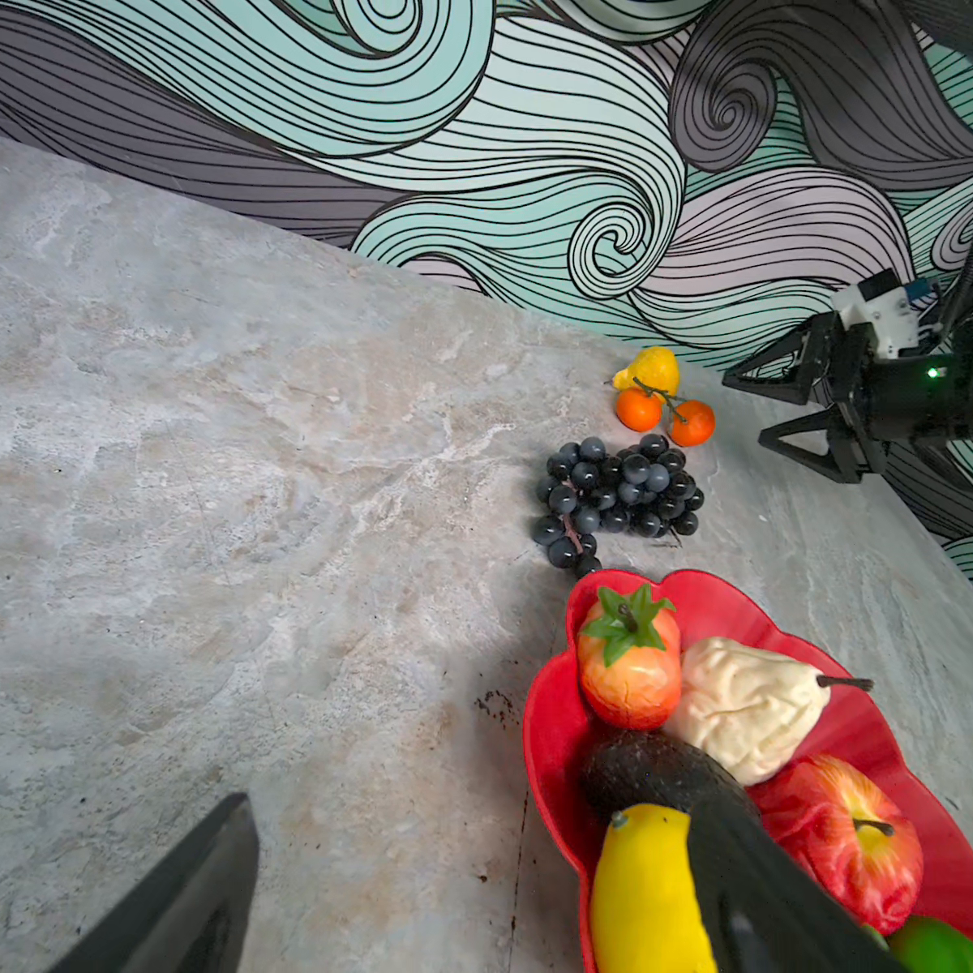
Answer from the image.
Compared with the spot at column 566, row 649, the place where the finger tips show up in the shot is lower.
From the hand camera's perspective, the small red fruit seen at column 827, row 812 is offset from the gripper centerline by 5.4 inches down.
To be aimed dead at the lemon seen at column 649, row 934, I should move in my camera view down.
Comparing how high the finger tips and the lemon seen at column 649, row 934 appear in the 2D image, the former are higher.
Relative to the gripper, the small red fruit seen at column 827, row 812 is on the right.
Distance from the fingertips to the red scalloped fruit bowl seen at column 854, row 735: 12.9 inches.
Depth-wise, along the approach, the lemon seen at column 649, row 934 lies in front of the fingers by 1.3 inches.
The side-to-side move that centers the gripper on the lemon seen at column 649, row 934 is 2.2 inches to the right.
